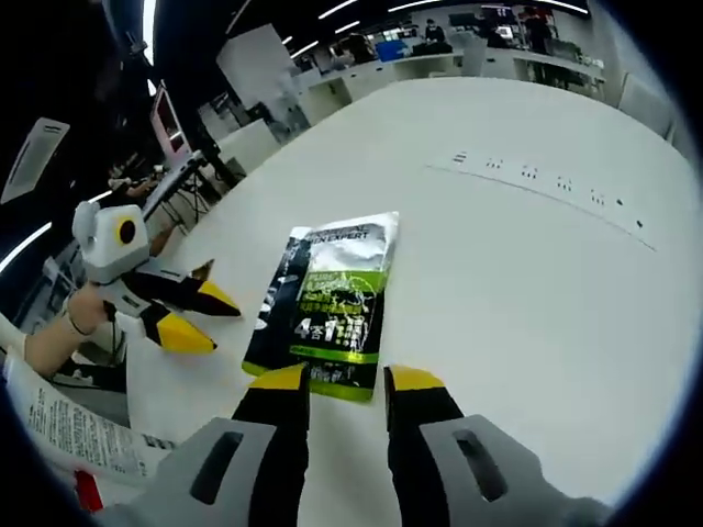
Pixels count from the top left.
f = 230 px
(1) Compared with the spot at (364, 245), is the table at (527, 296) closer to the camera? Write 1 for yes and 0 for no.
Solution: 1
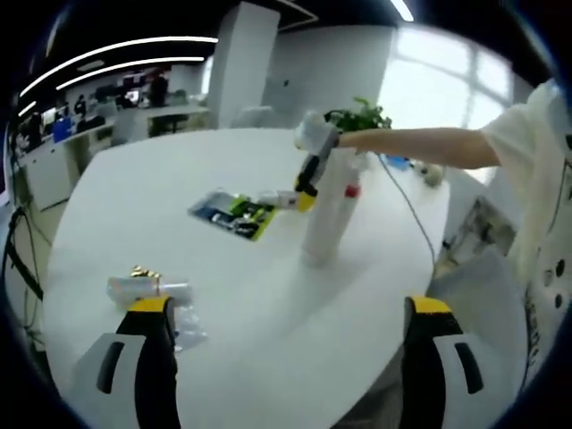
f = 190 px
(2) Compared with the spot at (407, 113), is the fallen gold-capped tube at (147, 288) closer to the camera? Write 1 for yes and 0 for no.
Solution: 1
